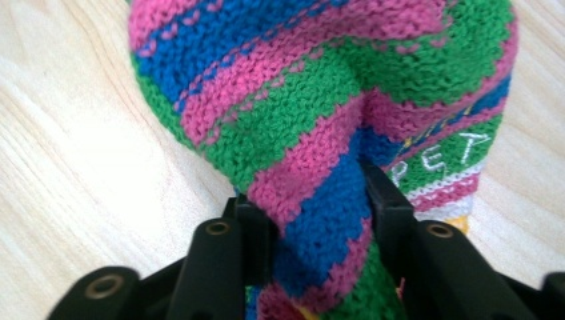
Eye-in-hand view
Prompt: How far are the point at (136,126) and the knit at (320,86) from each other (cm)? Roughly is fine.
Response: I'd say 8 centimeters.

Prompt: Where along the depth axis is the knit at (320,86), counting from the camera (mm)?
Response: Its depth is about 75 millimeters.

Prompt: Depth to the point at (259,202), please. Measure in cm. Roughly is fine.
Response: Estimated at 7 centimeters.

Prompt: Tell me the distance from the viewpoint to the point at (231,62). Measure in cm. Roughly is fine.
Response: That's 7 centimeters.

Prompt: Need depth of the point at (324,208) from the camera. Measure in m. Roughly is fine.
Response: It's about 0.07 meters away.

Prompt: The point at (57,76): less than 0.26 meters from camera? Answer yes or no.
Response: yes

